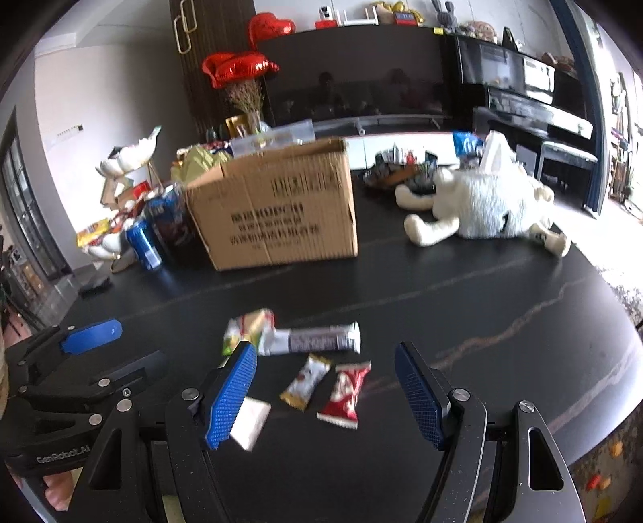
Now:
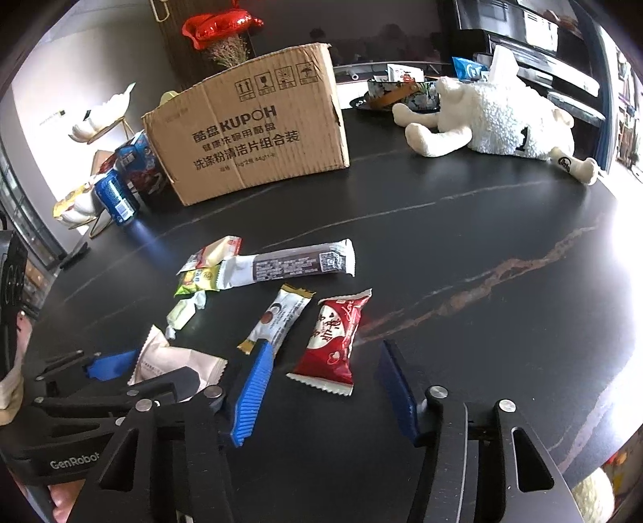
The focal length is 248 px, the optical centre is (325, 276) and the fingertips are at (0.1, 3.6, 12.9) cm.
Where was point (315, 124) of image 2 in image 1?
[334, 222]
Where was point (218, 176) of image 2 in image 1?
[250, 252]
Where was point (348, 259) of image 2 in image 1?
[356, 341]
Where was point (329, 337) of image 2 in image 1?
[344, 393]
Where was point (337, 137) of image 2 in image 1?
[350, 233]
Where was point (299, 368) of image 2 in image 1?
[323, 411]
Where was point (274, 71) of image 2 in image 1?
[304, 174]
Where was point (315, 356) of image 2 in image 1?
[335, 405]
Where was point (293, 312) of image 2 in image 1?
[318, 376]
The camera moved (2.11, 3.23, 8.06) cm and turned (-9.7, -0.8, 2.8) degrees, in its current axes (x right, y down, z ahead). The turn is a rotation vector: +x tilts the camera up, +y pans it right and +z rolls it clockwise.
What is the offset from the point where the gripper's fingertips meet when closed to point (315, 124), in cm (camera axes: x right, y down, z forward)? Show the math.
Same point in image 1: (334, 222)
Lens distortion: too large to triangulate
Depth ≈ 22.2 cm
Right of the camera ≈ -1.0 cm
Down from the camera ≈ -15.8 cm
Offset = (right, down, depth) - fingertips = (-1.0, -15.8, 22.2) - (0.1, 3.6, 12.9) = (-1.1, -19.4, 9.3) cm
Between the fingers? no
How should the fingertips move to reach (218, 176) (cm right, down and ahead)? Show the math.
Same point in image 1: (250, 252)
Lens distortion: too large to triangulate
Depth ≈ 26.8 cm
Right of the camera ≈ -13.2 cm
Down from the camera ≈ -12.5 cm
Offset = (right, down, depth) - fingertips = (-13.2, -12.5, 26.8) - (0.1, 3.6, 12.9) = (-13.3, -16.1, 13.9) cm
Between the fingers? no
